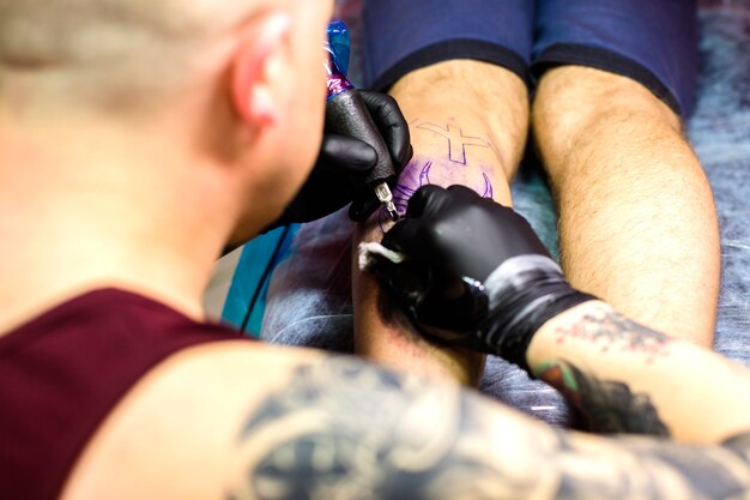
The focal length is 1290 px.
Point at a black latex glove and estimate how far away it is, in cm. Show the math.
Location: (473, 272)
Edges: (397, 224), (545, 320)
Size in pixels = √((545 − 397)² + (320 − 224)²) = 176 px
Physical size ≈ 15.0 cm
Distance = focal length × physical size / size in pixels = 1290 × 15.0 / 176 = 109.9 cm
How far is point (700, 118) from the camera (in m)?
1.51
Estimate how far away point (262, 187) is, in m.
0.98
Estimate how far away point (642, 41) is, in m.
1.47
